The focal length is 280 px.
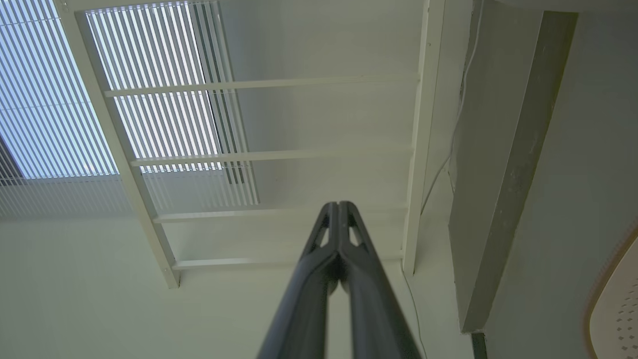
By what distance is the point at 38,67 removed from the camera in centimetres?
95.1

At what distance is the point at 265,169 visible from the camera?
1.031 metres

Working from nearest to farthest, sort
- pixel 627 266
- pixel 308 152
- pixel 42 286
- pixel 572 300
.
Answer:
pixel 627 266
pixel 572 300
pixel 308 152
pixel 42 286

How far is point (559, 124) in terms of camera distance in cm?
54.3

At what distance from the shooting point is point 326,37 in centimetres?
86.6

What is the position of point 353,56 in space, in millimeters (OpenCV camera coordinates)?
(109, -388, 888)

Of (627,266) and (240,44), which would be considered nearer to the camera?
(627,266)

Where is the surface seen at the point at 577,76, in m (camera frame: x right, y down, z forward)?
(0.485, -0.195, 0.496)

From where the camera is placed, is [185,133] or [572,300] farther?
[185,133]

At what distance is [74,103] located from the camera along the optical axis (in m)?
1.011

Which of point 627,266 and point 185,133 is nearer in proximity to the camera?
point 627,266

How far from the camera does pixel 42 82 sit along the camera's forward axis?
0.975 metres

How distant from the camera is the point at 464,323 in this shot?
0.865m

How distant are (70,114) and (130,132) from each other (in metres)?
0.406

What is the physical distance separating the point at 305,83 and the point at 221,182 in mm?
530

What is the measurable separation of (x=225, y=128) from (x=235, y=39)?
10.73 inches

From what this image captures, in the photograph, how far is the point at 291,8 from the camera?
83.1 centimetres

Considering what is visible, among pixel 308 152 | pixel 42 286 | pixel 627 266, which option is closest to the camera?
pixel 627 266

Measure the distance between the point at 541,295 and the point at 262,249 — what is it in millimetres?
817

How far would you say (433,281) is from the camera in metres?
0.935

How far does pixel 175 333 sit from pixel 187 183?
514 millimetres

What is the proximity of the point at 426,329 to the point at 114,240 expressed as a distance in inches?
46.18

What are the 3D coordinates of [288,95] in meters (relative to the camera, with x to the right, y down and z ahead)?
(-0.098, -0.276, 0.940)
